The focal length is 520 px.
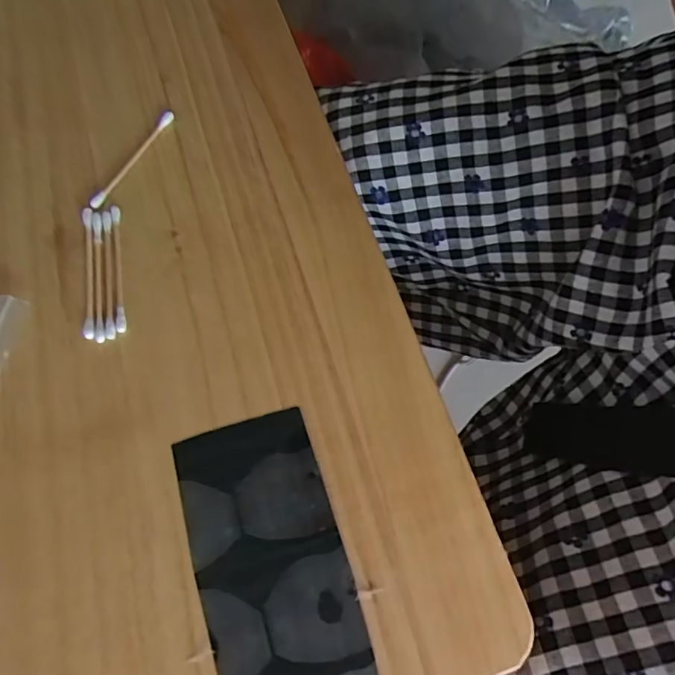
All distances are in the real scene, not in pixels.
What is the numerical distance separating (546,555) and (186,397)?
0.188 m

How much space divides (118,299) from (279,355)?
8.5cm

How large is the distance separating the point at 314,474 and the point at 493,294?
19.4 cm

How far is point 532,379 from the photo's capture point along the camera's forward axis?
0.342m

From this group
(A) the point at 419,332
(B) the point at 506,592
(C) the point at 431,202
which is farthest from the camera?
(A) the point at 419,332

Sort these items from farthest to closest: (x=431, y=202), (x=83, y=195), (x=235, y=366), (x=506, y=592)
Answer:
(x=431, y=202)
(x=83, y=195)
(x=235, y=366)
(x=506, y=592)

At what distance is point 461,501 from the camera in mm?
229

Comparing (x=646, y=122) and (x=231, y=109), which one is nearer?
(x=646, y=122)

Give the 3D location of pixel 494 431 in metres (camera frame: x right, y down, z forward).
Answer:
(0.103, 0.061, 0.342)

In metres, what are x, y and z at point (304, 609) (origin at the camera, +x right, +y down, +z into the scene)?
(-0.014, 0.111, 0.213)

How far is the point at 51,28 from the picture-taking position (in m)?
0.322

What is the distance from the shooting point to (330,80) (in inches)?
34.83

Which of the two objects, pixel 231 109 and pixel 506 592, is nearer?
pixel 506 592

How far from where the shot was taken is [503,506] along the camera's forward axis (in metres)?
0.292

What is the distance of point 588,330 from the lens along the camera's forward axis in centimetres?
28.4

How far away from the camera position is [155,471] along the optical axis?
0.752 feet

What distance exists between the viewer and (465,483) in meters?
0.232

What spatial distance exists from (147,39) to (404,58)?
49.0 cm

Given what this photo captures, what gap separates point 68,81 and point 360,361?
0.794 feet

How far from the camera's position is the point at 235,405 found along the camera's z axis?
24.1 centimetres

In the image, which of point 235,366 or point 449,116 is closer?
point 235,366

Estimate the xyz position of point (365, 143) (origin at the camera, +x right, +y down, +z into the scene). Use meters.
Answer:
(0.016, -0.113, 0.303)

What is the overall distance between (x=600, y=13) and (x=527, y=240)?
3.042ft
